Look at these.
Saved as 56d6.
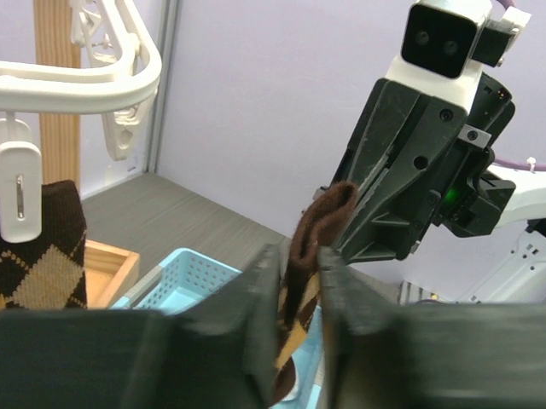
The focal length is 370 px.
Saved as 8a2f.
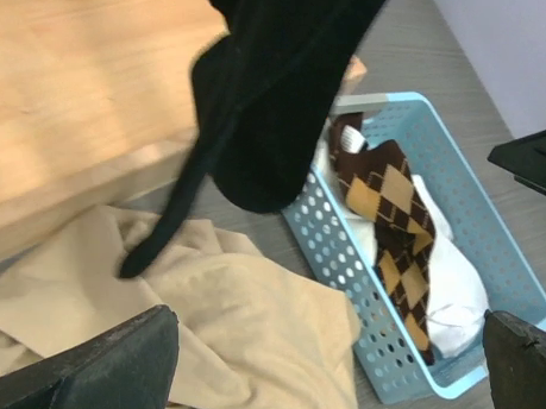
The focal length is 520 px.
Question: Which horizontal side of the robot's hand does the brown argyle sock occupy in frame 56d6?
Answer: Left

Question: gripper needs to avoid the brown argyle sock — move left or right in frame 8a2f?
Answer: Left

